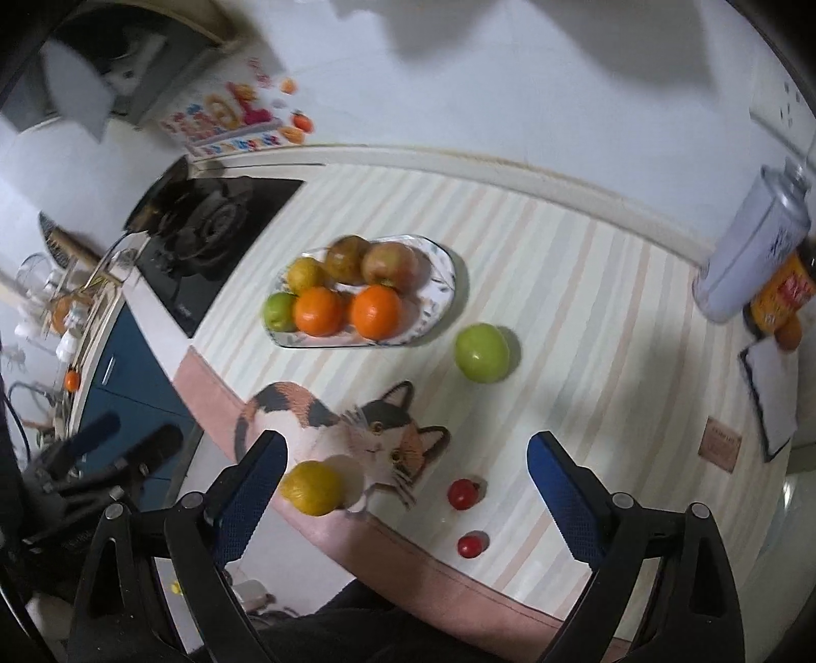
What's the green fruit at [483, 353]'s width (cm)?
5.5 cm.
Any idea how far the green fruit at [483, 353] is from the lemon at [312, 486] (cm)?
21.9 cm.
Give me the depth of the green fruit at [483, 353]. Measure in cm.
30.1 cm.
